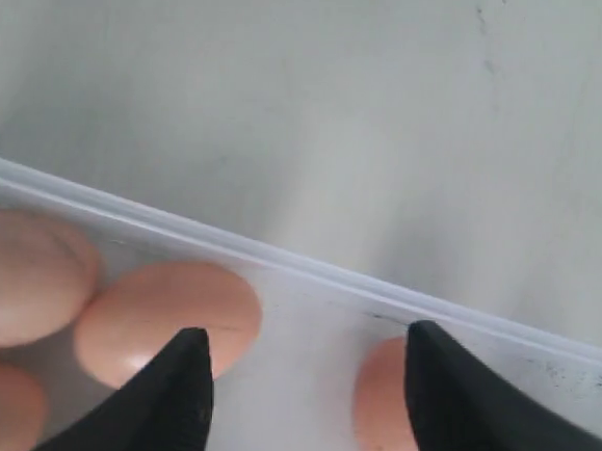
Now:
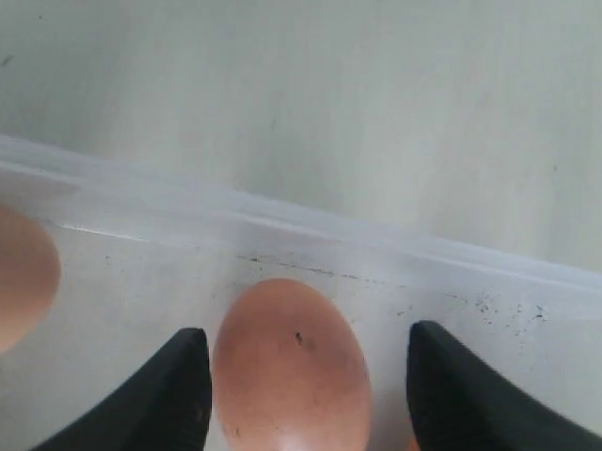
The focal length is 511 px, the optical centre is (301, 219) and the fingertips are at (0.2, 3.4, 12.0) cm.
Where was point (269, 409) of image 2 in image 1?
[395, 435]
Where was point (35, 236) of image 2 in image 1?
[246, 289]
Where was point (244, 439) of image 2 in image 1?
out of view
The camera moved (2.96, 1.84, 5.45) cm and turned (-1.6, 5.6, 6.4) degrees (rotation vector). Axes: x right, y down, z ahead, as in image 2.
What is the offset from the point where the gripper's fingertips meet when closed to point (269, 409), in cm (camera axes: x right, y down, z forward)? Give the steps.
Same point in image 1: (395, 435)
Lens distortion: small
With the camera's turn undone = (395, 435) rotated by (1.6, -5.6, -6.4) degrees = (365, 407)
Shift in x = 365 - 269 = 96 px
Pixels from centre = 365 - 301 = 64 px
Depth = (focal length * move right - pixels from centre * move ahead) / shift = (511 * 2.96 - 64 * 5.45) / 96 = (1512.56 - 348.8) / 96 = 1163.76 / 96 = 12.1 cm
Right of the camera = (x - centre x) * depth / focal length = (269 - 301) * 12.1 / 511 = -0.8 cm
Down from the camera = (y - centre y) * depth / focal length = (409 - 219) * 12.1 / 511 = 4.5 cm
Offset = (right, down, depth) - fingertips = (-0.8, 4.5, 12.1) - (0.2, 3.4, 12.0) = (-1.0, 1.1, 0.1) cm
Between the fingers? maybe
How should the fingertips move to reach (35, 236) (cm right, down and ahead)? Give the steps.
Same point in image 1: (246, 289)
Lens distortion: small
With the camera's turn undone = (246, 289) rotated by (1.6, -5.6, -6.4) degrees = (203, 284)
Shift in x = 203 - 35 = 168 px
Pixels from centre = 203 - 301 = -98 px
Depth = (focal length * move right - pixels from centre * move ahead) / shift = (511 * 2.96 - (-98) * 5.45) / 168 = (1512.56 - (-534.1)) / 168 = 2046.66 / 168 = 12.2 cm
Right of the camera = (x - centre x) * depth / focal length = (35 - 301) * 12.2 / 511 = -6.4 cm
Down from the camera = (y - centre y) * depth / focal length = (236 - 219) * 12.2 / 511 = 0.4 cm
Offset = (right, down, depth) - fingertips = (-6.4, 0.4, 12.2) - (0.2, 3.4, 12.0) = (-6.6, -3.0, 0.2) cm
Between the fingers? no
